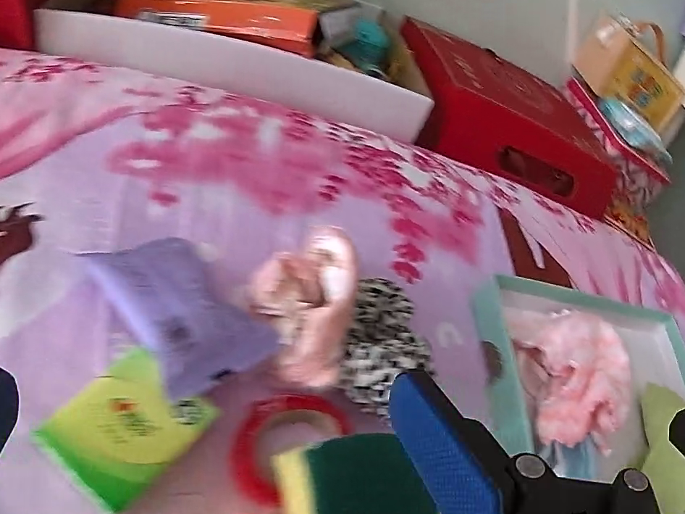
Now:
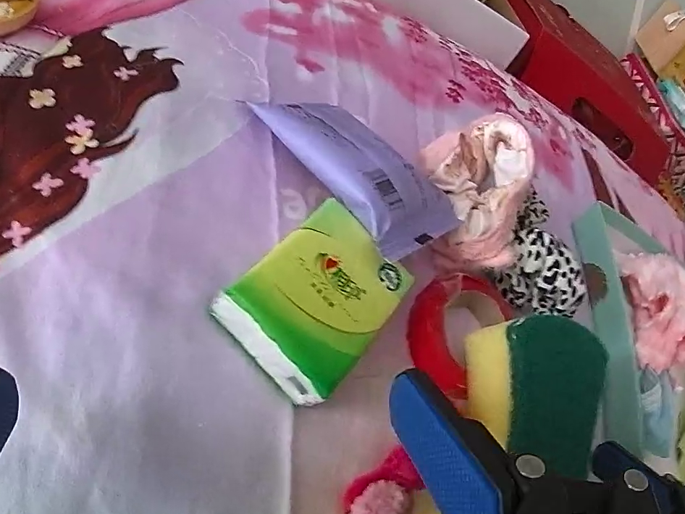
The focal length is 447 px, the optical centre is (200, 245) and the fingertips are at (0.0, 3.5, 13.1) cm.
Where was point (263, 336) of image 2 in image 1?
[64, 468]
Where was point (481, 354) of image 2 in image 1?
[286, 474]
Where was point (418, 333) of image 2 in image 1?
[236, 452]
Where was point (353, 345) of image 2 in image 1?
[143, 474]
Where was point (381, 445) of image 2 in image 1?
out of view
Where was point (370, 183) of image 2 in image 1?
[163, 332]
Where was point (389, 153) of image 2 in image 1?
[197, 294]
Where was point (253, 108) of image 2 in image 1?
[87, 261]
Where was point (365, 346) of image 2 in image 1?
[159, 473]
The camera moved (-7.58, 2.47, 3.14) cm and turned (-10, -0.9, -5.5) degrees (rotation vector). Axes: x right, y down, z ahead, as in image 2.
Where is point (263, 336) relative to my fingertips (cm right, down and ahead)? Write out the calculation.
Same point in image 1: (64, 468)
Lens distortion: too large to triangulate
Depth by eye ≈ 13.2 cm
Right of the camera = (x - centre x) · depth / focal length = (263 - 200) · 13.2 / 447 = 1.9 cm
Down from the camera = (y - centre y) · depth / focal length = (336 - 245) · 13.2 / 447 = 2.7 cm
Offset = (right, down, depth) - fingertips = (1.9, 2.7, 13.2) - (0.0, 3.5, 13.1) = (1.9, -0.8, 0.1) cm
Between the fingers? yes
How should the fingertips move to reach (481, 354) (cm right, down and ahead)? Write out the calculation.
Same point in image 1: (286, 474)
Lens distortion: too large to triangulate
Depth by eye ≈ 13.2 cm
Right of the camera ≈ 9.9 cm
Down from the camera ≈ 3.8 cm
Offset = (right, down, depth) - fingertips = (9.9, 3.8, 13.2) - (0.0, 3.5, 13.1) = (9.9, 0.3, 0.1) cm
Between the fingers? no
